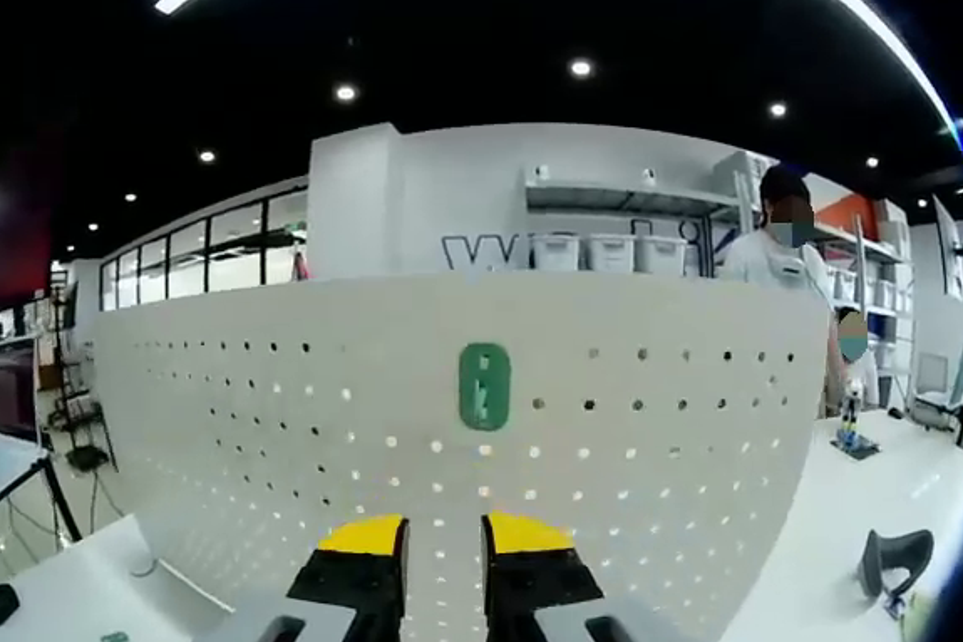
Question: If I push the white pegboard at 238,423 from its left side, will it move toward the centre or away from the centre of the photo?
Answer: toward the centre

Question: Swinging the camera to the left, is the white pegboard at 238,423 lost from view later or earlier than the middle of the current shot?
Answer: later

